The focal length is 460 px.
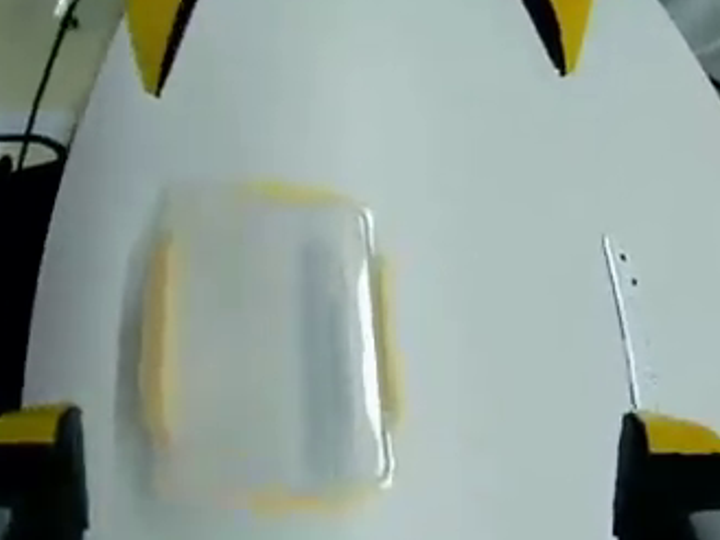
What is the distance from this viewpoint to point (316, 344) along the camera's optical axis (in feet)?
1.18

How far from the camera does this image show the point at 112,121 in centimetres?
37.4

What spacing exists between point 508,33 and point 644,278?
400 mm

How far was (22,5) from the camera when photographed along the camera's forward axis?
1217 mm

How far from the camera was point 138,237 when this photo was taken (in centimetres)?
34.7

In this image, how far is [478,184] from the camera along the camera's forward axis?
46.6 centimetres

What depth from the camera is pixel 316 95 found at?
450 millimetres

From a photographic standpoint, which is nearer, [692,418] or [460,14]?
[692,418]

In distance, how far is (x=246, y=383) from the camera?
13.16 inches

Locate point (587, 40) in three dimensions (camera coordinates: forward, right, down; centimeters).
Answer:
(67.2, 41.0, -39.5)

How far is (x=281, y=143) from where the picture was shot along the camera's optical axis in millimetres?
417

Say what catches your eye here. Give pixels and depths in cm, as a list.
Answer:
- lid (268, 322): 35.6 cm

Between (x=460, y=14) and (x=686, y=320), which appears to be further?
(x=460, y=14)

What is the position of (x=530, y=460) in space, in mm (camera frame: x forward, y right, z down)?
(373, 153, 175)

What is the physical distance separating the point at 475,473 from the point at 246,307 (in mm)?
236

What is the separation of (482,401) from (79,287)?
13.66 inches

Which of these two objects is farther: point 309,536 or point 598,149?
point 598,149

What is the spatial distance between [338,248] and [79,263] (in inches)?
8.64
